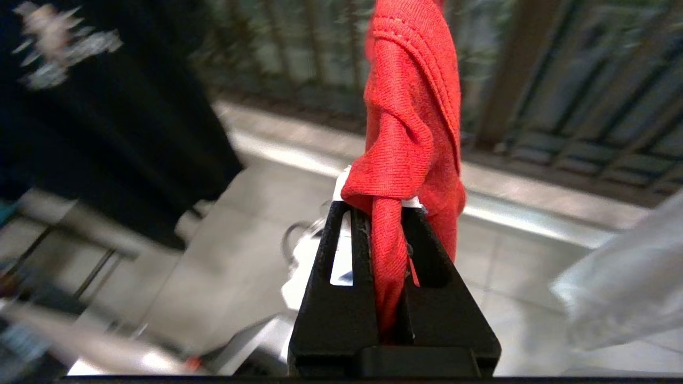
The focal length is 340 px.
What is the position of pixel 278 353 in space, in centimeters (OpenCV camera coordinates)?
(-19.1, 46.8, 99.6)

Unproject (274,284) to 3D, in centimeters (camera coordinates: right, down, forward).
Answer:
(-27.7, 36.0, 136.5)

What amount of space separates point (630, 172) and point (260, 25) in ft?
3.821

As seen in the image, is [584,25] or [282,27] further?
[282,27]

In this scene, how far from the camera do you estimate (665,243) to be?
54.1 centimetres

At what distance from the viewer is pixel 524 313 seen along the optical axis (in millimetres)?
1144

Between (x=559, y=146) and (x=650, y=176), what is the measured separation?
9.48 inches

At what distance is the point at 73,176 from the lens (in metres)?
0.613

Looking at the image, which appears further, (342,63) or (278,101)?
(278,101)

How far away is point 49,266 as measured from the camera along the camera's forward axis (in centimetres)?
154.2

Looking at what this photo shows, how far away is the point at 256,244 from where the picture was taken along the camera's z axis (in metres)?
1.469

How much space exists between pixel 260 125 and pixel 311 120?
23.3cm

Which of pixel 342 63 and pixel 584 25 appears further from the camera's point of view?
pixel 342 63

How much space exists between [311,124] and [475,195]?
25.88 inches

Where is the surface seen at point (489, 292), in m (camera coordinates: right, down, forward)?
(0.508, 0.345, 1.197)

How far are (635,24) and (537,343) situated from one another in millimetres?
919

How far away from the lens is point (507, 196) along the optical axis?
3.479 ft

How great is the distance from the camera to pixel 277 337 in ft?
3.332

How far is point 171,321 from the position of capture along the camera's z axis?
4.423ft

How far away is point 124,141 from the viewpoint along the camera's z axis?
656 mm

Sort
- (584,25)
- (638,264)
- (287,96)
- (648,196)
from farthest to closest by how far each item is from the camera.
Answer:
1. (287,96)
2. (648,196)
3. (584,25)
4. (638,264)

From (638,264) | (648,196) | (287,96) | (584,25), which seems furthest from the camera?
(287,96)

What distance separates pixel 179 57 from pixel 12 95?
0.902 ft
